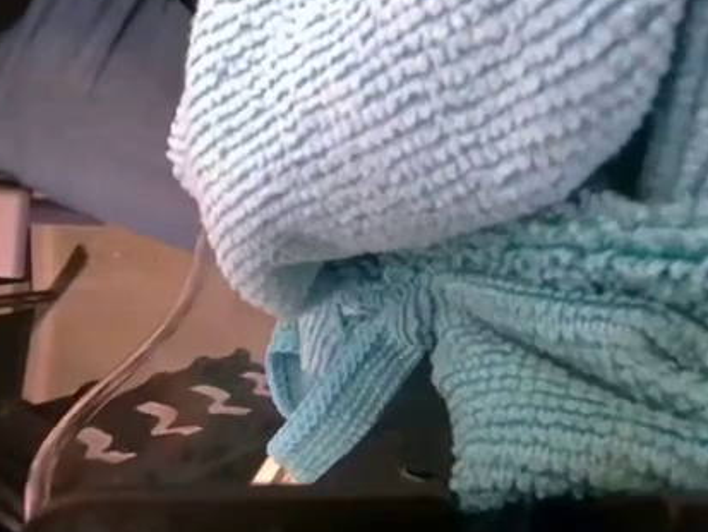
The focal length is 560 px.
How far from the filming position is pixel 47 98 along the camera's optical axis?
1.820 ft

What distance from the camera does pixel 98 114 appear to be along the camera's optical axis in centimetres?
55.1

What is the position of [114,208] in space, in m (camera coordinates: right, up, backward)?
(-0.235, 0.057, -0.581)

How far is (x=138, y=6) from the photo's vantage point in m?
0.574

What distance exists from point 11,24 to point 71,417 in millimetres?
412

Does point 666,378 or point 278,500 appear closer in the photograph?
point 278,500

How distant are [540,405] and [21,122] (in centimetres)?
62.2

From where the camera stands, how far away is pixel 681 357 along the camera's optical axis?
6.3 centimetres

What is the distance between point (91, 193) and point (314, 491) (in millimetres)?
605

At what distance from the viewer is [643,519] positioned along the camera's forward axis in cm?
3.8

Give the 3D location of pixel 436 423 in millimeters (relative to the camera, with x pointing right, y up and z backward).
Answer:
(11, -21, -72)

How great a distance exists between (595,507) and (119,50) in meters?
0.605

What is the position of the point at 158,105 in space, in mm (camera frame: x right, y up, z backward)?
(-181, 150, -545)

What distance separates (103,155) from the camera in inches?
21.92

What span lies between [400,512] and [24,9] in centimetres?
64.3

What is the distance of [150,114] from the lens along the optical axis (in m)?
0.544

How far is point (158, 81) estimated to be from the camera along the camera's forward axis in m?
0.552

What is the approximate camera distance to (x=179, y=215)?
21.69 inches
